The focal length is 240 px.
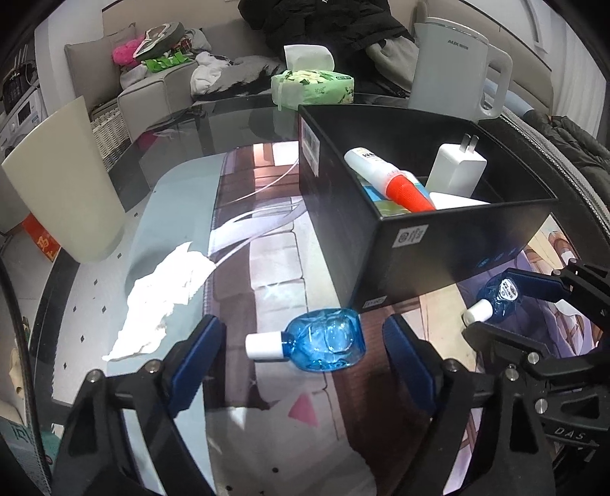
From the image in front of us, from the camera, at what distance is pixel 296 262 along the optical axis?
147mm

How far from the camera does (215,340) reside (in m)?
0.102

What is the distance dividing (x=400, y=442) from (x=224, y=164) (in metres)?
0.269

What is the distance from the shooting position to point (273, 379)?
4.09 inches

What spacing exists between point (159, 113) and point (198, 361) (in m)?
0.775

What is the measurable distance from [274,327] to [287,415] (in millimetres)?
48

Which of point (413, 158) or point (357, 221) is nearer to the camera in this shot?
point (357, 221)

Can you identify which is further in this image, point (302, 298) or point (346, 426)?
point (302, 298)

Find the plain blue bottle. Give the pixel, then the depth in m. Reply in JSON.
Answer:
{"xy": [324, 340], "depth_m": 0.103}

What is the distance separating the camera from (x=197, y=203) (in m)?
0.186

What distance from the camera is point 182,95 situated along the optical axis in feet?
2.025

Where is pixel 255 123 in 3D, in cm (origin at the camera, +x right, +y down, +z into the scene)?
(-7.2, -19.3, 30.4)

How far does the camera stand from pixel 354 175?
0.265 feet

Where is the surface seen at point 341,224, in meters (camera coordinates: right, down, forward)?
(0.017, -0.013, 0.103)

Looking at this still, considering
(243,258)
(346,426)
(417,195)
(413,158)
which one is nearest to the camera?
(346,426)

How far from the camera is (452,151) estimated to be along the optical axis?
140mm

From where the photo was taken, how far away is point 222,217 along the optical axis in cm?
17.3

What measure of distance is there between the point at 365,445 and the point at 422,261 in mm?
92

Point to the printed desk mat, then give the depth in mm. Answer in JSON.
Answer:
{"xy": [275, 244], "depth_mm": 156}
